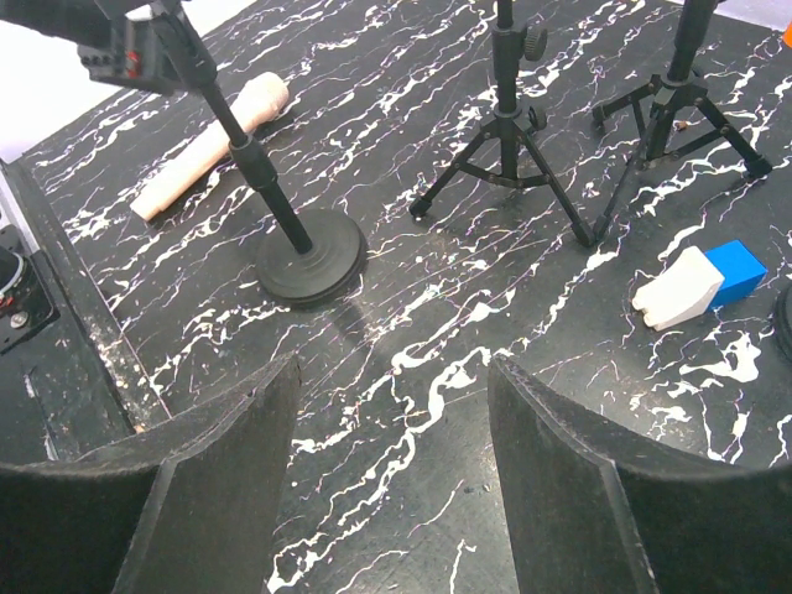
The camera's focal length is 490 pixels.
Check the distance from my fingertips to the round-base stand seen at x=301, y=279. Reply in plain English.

The distance separating the round-base stand seen at x=301, y=279 from the fingertips is 31.1 cm.

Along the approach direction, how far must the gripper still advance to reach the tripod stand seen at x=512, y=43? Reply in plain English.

In the gripper's forward direction, the gap from the tips to the tripod stand seen at x=512, y=43 measures 26.6 cm.

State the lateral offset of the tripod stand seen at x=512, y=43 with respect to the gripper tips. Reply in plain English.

The left/right displacement of the tripod stand seen at x=512, y=43 relative to the tool tip is 8.0 cm to the right.

